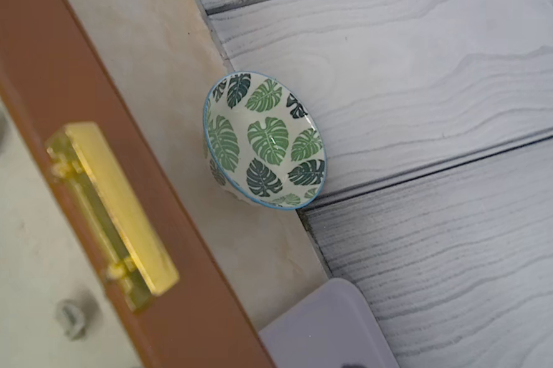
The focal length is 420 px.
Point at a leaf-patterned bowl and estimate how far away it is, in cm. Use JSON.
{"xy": [267, 155], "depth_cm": 38.3}
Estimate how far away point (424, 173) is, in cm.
33.6
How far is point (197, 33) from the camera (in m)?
0.429
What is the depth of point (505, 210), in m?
0.311
